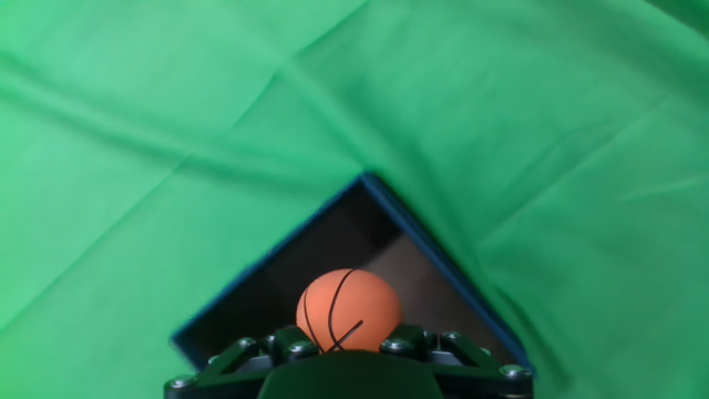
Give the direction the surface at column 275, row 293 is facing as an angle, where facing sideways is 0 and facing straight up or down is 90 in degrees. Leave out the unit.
88
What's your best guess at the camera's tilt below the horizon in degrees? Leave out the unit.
84
